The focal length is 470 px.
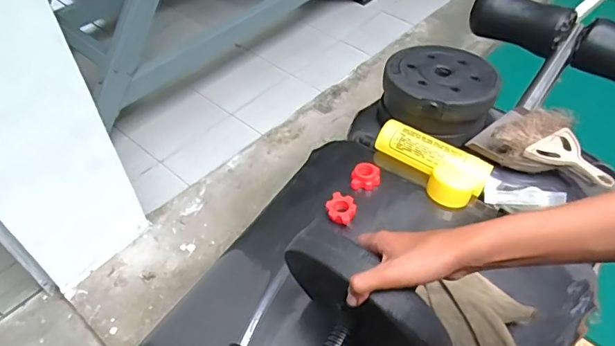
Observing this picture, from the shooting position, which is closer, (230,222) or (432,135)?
(432,135)

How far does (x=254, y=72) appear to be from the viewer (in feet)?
7.573

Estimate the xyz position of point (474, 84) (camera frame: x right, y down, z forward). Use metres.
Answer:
(0.265, -0.141, 0.756)

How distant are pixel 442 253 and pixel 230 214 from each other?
1.087m

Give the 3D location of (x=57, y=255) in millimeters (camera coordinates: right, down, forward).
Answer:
(-616, 204, 1172)

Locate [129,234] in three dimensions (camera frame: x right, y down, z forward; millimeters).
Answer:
(-494, 170, 1319)

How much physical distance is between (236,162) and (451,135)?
2.968 ft

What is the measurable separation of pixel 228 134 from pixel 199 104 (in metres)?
0.227

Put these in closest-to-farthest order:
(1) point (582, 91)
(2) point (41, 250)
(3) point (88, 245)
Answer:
(2) point (41, 250)
(3) point (88, 245)
(1) point (582, 91)

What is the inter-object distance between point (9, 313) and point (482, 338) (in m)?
1.217

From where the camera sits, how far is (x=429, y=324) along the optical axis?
413 millimetres

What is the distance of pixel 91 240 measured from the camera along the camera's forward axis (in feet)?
4.059

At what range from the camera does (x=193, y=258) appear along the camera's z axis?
1.312 meters

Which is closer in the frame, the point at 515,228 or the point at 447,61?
the point at 515,228

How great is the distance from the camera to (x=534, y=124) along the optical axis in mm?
763

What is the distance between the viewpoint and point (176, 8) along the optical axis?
2434mm

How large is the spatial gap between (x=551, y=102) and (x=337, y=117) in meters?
0.819

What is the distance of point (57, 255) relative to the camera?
46.13 inches

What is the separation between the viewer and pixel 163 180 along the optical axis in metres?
1.874

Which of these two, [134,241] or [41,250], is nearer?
[41,250]

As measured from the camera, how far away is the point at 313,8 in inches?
95.39

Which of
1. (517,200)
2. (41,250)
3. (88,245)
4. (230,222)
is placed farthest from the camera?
(230,222)

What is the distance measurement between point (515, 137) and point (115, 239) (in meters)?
1.040
